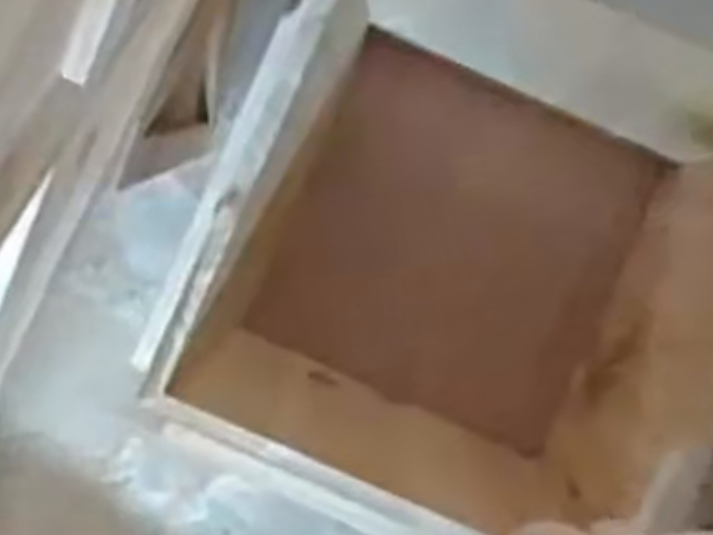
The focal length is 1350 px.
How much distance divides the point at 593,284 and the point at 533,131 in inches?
3.79

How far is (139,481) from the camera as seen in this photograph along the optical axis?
959 millimetres

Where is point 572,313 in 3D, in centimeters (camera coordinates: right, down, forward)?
(12.2, 2.6, 76.9)

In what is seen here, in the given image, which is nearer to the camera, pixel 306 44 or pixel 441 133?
pixel 306 44

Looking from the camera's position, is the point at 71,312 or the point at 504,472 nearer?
the point at 504,472

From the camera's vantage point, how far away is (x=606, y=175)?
745 millimetres

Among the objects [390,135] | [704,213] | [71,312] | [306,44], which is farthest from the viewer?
[71,312]

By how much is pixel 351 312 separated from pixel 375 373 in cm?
3.9

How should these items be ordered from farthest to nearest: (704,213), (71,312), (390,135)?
(71,312)
(390,135)
(704,213)

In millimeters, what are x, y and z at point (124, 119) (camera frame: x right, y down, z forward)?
(-93, -60, 542)

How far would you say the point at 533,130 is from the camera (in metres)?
0.735

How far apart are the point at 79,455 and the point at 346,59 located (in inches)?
15.18

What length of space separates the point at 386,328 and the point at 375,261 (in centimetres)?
4.0

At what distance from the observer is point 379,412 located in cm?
74.7

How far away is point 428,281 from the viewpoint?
2.484 ft

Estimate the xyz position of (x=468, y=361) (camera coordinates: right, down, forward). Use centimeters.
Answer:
(6.4, 5.3, 77.0)

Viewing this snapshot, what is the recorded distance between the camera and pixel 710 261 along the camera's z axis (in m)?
0.627

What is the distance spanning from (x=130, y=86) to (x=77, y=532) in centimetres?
50.8

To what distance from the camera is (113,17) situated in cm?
44.3

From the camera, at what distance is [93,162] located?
534 mm

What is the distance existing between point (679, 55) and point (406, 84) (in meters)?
0.180

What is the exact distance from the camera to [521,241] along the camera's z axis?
0.753 meters

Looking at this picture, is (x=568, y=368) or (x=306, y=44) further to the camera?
(x=568, y=368)
